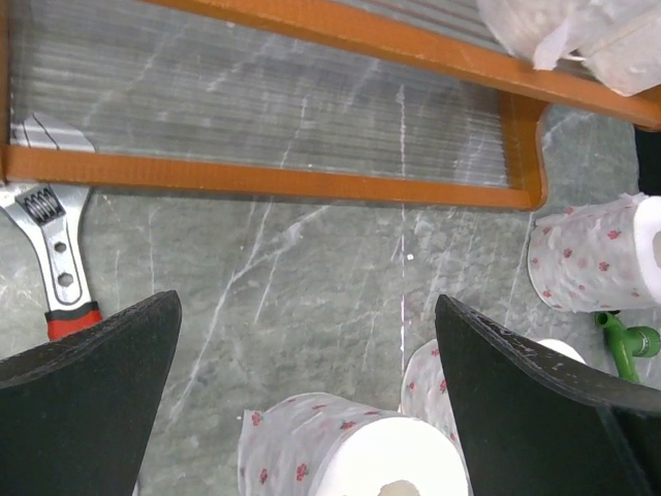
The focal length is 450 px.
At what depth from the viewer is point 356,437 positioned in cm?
24.1

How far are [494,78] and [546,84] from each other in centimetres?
5.2

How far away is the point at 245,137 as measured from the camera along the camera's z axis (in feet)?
1.179

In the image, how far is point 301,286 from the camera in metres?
0.364

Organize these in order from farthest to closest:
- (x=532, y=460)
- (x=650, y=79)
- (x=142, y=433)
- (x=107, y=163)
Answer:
(x=650, y=79) → (x=107, y=163) → (x=142, y=433) → (x=532, y=460)

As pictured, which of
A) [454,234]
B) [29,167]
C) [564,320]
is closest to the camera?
[29,167]

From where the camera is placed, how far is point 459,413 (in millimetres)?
123

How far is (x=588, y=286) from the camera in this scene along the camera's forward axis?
0.451m

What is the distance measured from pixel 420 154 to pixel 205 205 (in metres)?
0.227

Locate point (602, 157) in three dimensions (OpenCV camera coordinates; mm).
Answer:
(378, -125, 620)

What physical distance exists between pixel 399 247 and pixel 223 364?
0.629 feet

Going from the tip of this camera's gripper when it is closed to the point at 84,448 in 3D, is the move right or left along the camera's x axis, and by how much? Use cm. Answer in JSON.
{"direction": "left", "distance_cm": 4.2}

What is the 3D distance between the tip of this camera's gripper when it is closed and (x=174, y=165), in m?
0.199

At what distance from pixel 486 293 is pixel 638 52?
0.247m

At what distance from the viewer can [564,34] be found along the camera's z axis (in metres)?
0.265

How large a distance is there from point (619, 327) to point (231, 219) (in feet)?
1.585

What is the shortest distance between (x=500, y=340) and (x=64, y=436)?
0.092m

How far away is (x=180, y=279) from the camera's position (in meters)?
0.318

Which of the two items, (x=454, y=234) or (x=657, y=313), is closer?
(x=454, y=234)

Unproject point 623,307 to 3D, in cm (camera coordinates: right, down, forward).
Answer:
(29.6, 6.0, 45.0)

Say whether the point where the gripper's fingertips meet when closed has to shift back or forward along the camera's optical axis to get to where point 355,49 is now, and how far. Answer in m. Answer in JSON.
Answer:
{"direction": "forward", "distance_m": 0.084}

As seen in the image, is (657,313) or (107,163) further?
(657,313)

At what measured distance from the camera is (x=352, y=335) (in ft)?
1.249

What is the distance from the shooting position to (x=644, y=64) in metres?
0.317

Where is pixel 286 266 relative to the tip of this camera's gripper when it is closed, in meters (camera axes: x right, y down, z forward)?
(-0.027, -0.004, 0.212)

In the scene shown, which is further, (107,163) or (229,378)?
(229,378)

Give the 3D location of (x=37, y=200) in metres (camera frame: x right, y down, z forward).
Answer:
(-0.181, -0.029, 0.270)
